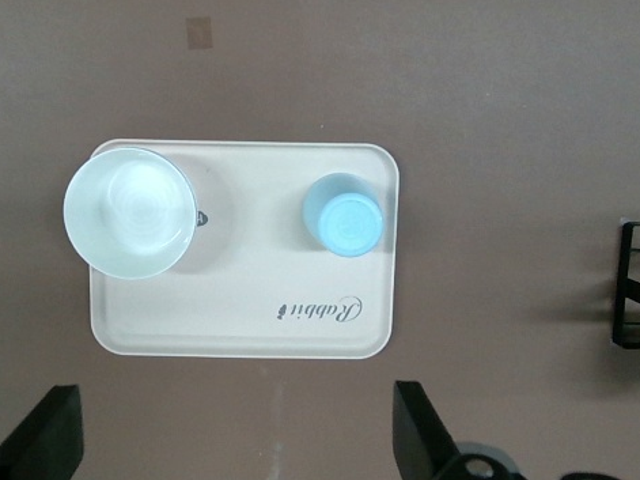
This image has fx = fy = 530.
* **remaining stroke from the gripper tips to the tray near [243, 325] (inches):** 15
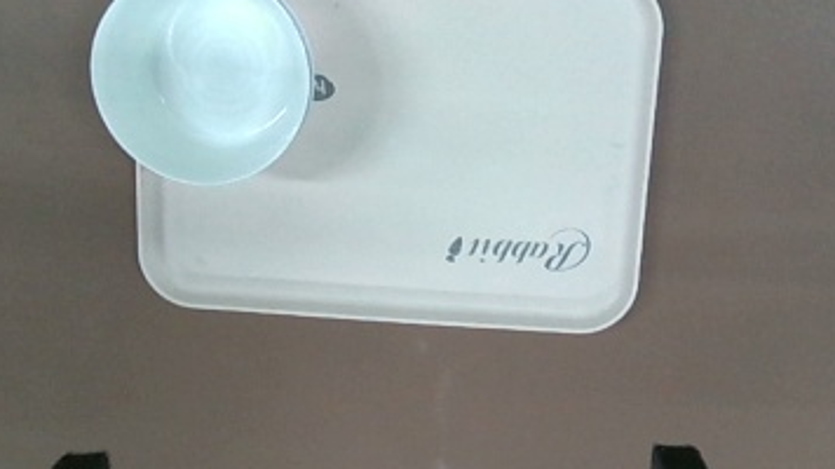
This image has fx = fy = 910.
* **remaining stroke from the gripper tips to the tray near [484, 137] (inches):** 15
